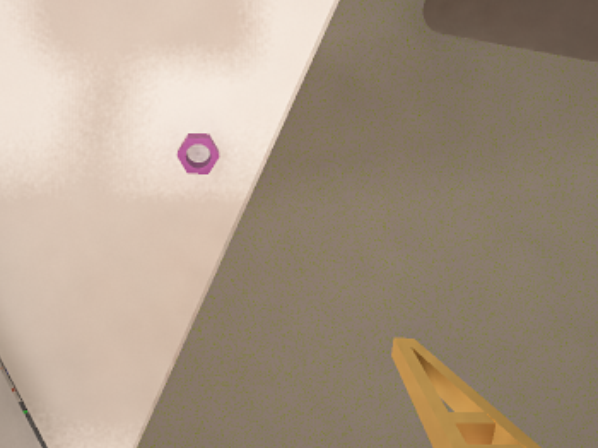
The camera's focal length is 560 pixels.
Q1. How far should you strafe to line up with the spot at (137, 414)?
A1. left by 2.4 centimeters

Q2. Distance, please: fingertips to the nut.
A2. 9.2 centimeters

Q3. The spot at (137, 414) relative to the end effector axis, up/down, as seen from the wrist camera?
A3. down by 10.1 centimeters

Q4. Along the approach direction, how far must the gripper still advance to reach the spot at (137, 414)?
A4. 9.5 centimeters

